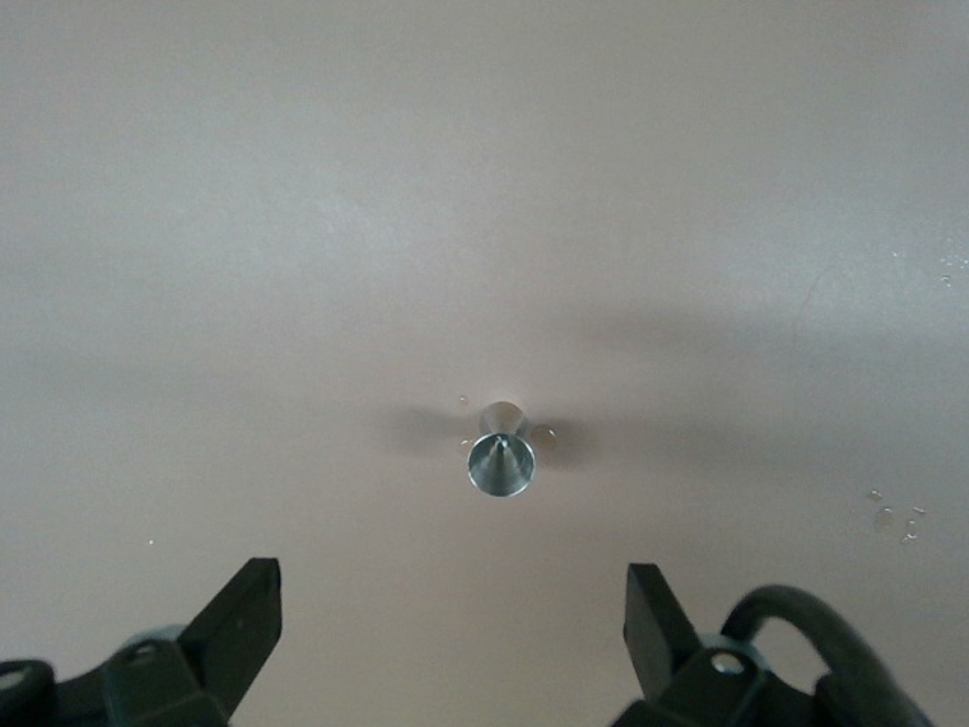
the small silvery metal cup @ (503, 453) side-to-side offset from the fingertips	Right 20 millimetres
the small silvery metal cup @ (503, 453) along-axis offset from fingertips	266 millimetres
